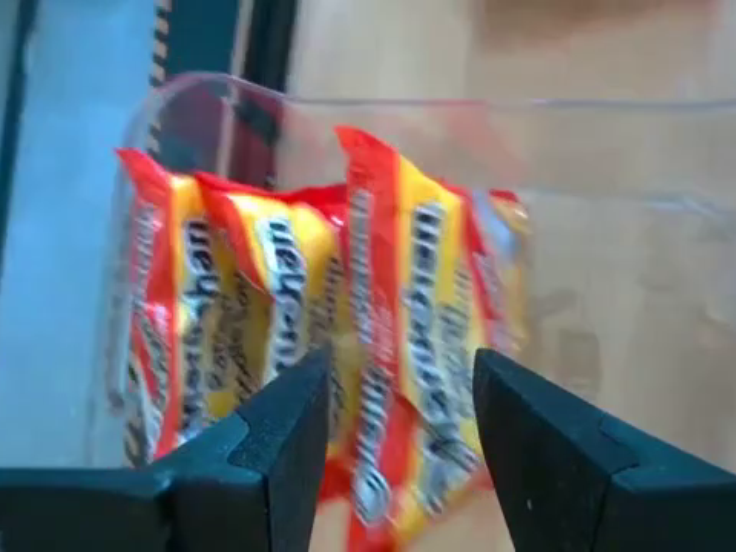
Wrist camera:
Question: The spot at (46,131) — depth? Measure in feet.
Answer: 4.4 ft

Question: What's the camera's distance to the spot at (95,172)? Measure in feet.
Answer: 4.2 ft

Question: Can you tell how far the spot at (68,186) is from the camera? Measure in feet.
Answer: 4.3 ft

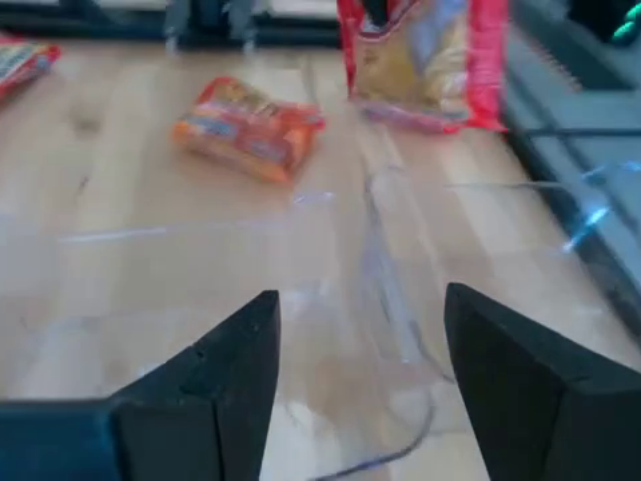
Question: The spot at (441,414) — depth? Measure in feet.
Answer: 1.0 ft

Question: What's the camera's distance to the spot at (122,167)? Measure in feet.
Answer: 1.4 ft

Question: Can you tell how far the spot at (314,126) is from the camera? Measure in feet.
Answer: 1.5 ft

